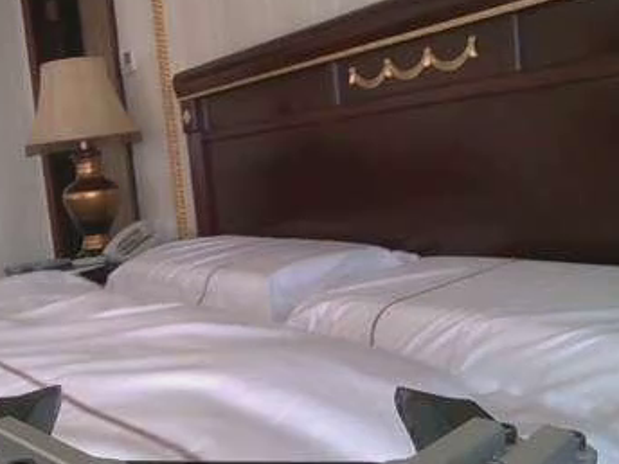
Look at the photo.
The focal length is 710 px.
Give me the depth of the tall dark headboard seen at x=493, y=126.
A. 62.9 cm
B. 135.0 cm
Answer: B
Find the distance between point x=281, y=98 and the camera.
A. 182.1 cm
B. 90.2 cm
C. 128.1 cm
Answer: A
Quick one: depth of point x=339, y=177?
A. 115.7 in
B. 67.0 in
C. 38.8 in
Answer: B
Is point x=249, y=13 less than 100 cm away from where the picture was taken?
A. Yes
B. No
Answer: B
